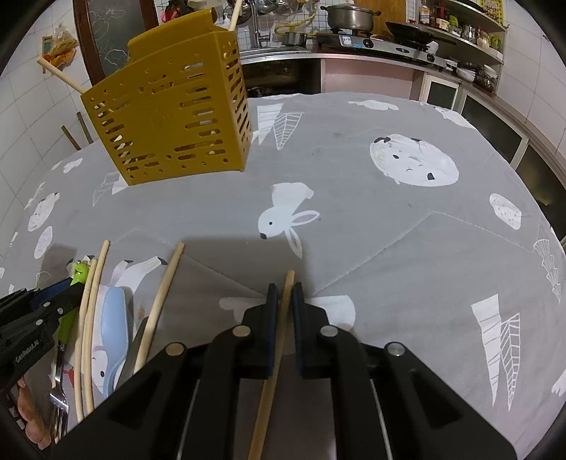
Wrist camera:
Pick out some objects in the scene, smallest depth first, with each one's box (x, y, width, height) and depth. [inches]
- metal knife: [116, 316, 33, 73], 3.6 in
- light blue spoon: [101, 287, 28, 111], 4.0 in
- yellow plastic basket: [81, 10, 170, 175], 5.6 in

